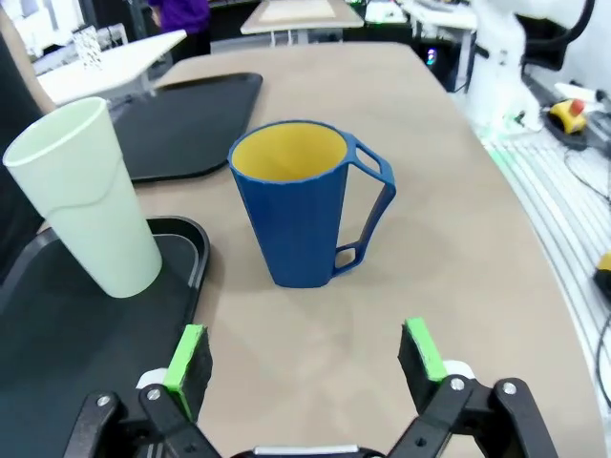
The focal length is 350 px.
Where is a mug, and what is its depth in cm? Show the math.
Position in the image: (305, 215)
Opposite edges: (250, 221), (392, 168)
Size in pixels = √((392 − 250)² + (221 − 168)²) = 152 px
Real size ≈ 10.1 cm
Depth = focal length × real size / size in pixels = 350 × 10.1 / 152 = 23.3 cm
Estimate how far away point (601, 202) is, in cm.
52.2
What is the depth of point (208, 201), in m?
0.373
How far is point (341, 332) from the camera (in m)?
0.252
